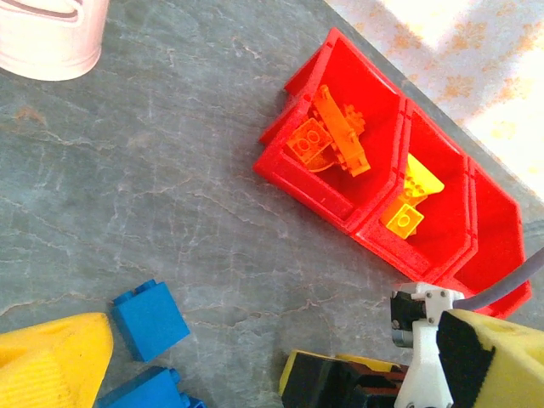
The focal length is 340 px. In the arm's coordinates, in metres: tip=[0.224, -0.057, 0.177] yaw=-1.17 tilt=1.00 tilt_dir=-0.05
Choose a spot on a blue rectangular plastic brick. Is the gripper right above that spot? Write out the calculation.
Blue rectangular plastic brick: pixel (151, 390)
Spot straight below the gripper: (144, 339)
Offset right in the picture ≈ 0.008 m
Offset up in the picture ≈ -0.027 m
Picture right, in the arm's axes = (cos(yaw), sin(yaw)) = (cos(-1.17), sin(-1.17)) = (0.390, -0.921)
Picture up, in the arm's axes = (-sin(yaw), cos(yaw)) = (0.921, 0.390)
Move = offset right × picture right + offset up × picture up = 0.008 × (0.390, -0.921) + (-0.027) × (0.921, 0.390) = (-0.022, -0.018) m
Target = tip + move = (0.224, -0.057) + (-0.022, -0.018) = (0.202, -0.075) m
Distance to move = √((-0.022)² + (-0.018)²) = 0.028 m
Lined up (within 0.02 m)? 0.028 ≥ 0.02, so no
